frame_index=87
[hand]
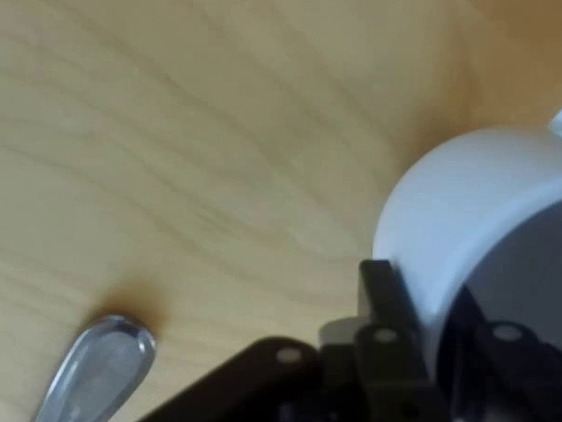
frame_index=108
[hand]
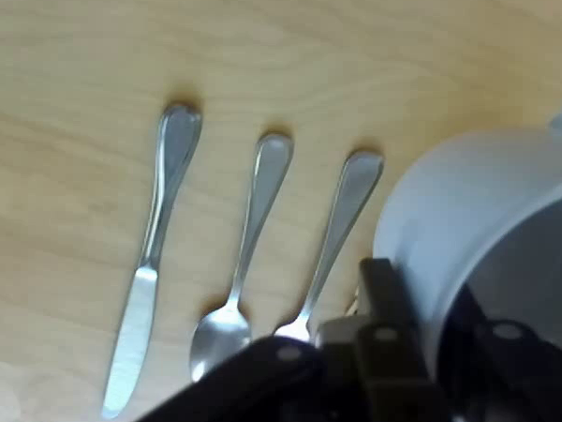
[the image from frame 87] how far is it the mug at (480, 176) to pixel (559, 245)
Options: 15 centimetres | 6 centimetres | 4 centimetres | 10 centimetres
6 centimetres
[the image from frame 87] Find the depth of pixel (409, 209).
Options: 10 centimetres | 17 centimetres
17 centimetres
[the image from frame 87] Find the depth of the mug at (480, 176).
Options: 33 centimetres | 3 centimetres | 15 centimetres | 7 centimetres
15 centimetres
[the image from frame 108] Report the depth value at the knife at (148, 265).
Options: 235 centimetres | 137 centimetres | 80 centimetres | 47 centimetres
47 centimetres
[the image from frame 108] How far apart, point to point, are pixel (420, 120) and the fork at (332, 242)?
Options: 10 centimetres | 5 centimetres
10 centimetres
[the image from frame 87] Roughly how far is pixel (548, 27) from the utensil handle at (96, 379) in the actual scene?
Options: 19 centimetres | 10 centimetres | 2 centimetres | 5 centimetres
19 centimetres
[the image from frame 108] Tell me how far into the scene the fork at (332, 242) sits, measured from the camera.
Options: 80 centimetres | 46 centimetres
46 centimetres
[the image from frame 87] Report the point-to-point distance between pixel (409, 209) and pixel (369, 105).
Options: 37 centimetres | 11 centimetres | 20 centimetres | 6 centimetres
6 centimetres
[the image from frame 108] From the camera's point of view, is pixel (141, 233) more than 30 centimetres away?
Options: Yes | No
Yes
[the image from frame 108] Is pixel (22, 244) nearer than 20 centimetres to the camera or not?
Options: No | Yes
No
